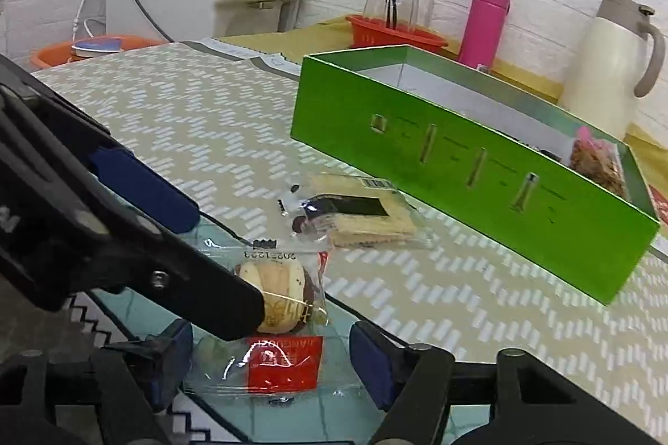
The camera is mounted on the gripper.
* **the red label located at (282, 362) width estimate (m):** 0.025
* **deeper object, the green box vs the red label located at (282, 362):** green box
